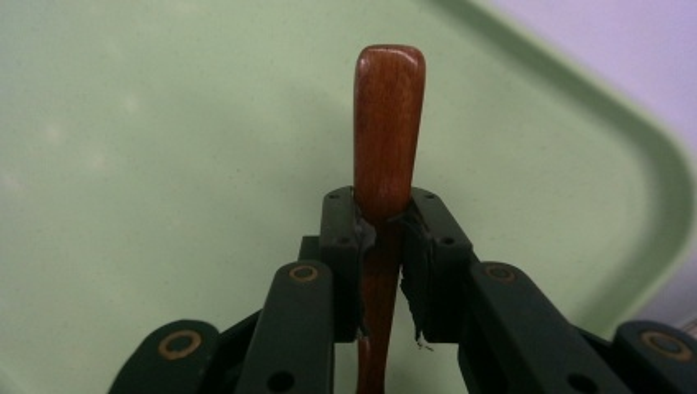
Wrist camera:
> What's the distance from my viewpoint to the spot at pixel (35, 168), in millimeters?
168 millimeters
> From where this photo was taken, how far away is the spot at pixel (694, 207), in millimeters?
116 millimeters
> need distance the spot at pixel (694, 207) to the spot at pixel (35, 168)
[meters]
0.266 meters
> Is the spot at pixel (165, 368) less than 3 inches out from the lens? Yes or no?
yes
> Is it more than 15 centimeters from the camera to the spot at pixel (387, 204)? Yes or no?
no
